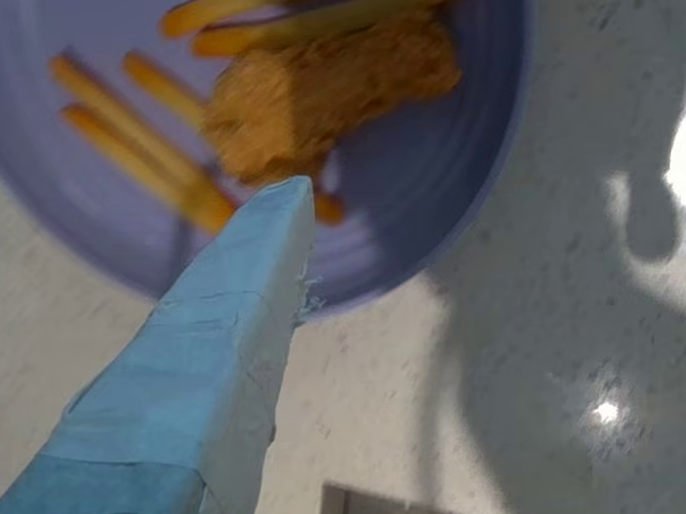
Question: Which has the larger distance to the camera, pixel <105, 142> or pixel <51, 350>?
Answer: Pixel <51, 350>

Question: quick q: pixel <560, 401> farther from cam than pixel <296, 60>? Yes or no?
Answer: Yes

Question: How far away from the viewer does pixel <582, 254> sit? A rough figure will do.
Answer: 23 cm

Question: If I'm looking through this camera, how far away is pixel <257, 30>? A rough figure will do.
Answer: 22 cm

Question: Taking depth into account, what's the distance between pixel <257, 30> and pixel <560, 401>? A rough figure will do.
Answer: 17 cm

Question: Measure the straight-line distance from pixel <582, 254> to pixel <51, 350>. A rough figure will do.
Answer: 22 cm

